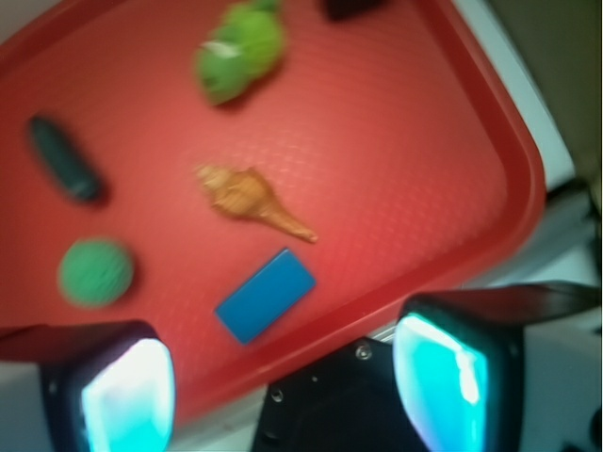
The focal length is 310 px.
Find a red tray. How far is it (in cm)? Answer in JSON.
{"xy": [386, 131], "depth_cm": 20.9}
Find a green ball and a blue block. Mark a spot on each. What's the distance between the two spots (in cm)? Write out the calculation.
Green ball: at (97, 267), depth ~ 17.4 cm
Blue block: at (284, 280), depth ~ 19.2 cm
Offset in the image plane ~ 10.7 cm
Depth offset = 19.2 - 17.4 = 1.8 cm
Distance = sqrt(offset in the image plane**2 + depth offset**2) = sqrt(10.7**2 + 1.8**2) = 10.9 cm
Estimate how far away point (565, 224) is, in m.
0.205
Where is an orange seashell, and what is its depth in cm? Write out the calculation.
Pixel: (241, 193)
Opposite edges: (252, 218), (264, 179)
Size in the image = sqrt((264 - 252)**2 + (218 - 179)**2) = 41 px
Real size ~ 2.5 cm
Depth = focal length * real size / size in the image = 310 * 2.5 / 41 = 18.9 cm
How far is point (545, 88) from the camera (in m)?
0.210
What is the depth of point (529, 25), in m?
0.194
